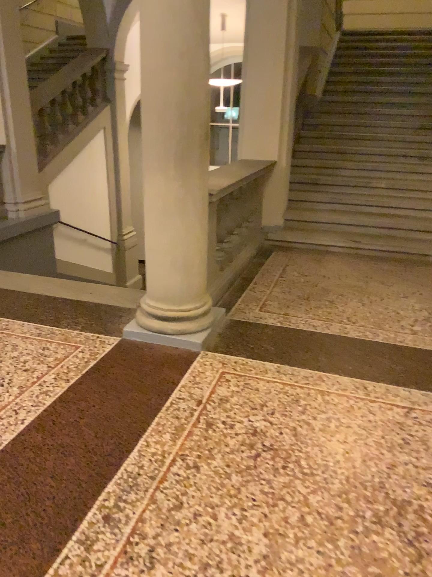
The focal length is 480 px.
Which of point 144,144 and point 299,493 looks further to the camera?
point 144,144

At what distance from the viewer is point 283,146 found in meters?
4.87

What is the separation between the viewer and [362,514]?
1.74 meters

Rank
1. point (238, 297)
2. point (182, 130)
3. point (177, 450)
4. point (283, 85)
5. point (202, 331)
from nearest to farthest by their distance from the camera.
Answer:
point (177, 450) < point (182, 130) < point (202, 331) < point (238, 297) < point (283, 85)

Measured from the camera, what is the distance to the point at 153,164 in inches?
103

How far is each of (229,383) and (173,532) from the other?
0.97 m

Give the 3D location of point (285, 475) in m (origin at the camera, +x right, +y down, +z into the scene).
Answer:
(0.28, 0.78, 1.91)

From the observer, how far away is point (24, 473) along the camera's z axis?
1889mm

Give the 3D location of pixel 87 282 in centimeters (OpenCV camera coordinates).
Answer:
(-102, 0, 383)

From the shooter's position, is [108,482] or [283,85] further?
[283,85]

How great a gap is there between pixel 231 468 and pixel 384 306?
6.90 feet

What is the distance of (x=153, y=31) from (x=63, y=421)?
197cm

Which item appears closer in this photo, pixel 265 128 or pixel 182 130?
pixel 182 130

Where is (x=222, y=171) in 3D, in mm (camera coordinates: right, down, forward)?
(59, -853, 3672)

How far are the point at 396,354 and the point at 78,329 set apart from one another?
2.00 m

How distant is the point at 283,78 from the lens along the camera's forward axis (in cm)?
466

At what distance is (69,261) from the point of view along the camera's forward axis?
149 inches

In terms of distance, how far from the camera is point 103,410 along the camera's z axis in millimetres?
2295

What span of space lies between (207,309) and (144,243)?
562 millimetres

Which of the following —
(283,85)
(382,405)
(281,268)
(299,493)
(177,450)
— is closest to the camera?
(299,493)

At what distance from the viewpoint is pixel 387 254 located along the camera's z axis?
189 inches

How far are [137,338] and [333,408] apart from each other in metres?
1.26

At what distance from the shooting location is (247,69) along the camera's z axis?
4.65 meters
